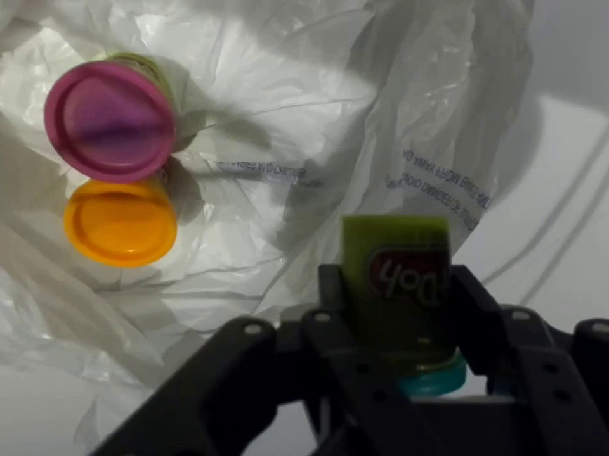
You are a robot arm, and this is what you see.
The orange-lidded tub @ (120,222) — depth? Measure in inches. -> Around 8.8 in.
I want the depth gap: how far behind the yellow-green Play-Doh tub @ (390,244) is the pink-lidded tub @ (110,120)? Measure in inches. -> Around 1.6 in.
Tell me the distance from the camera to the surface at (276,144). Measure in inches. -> Around 10.4 in.
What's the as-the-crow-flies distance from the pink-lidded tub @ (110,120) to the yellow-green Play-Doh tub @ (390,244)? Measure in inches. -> Around 5.0 in.
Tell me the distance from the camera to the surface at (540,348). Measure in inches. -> Around 4.1 in.
